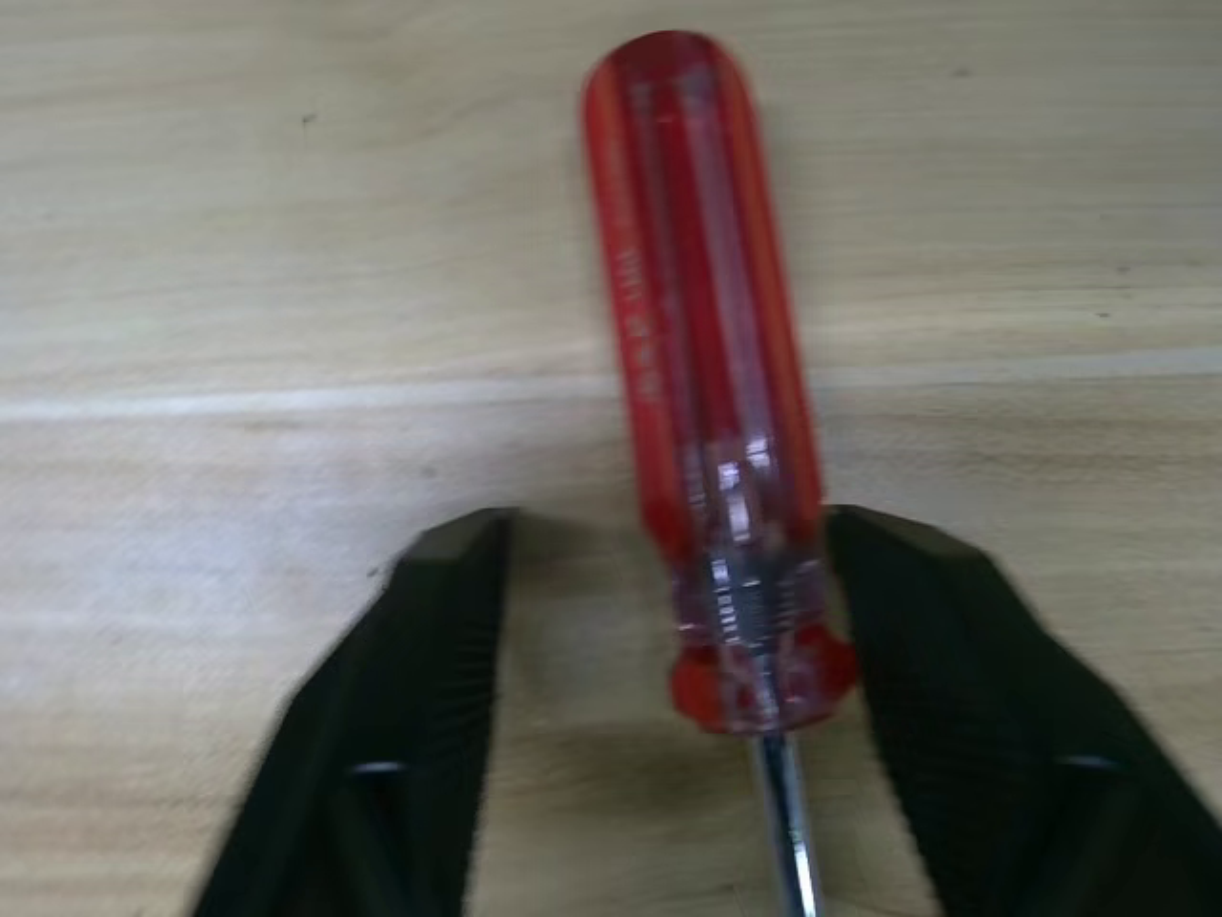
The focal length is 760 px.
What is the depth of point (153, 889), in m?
0.11
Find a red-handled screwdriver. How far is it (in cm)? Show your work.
Pixel: (728, 467)
Edge pixels: (638, 490), (815, 460)
Size in the image = sqrt((815 - 638)^2 + (490 - 460)^2) = 180 px
Actual size: about 2.4 cm
Depth = focal length * actual size / size in the image = 760 * 2.4 / 180 = 10.1 cm
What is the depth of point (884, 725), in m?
0.09
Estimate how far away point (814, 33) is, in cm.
11.7
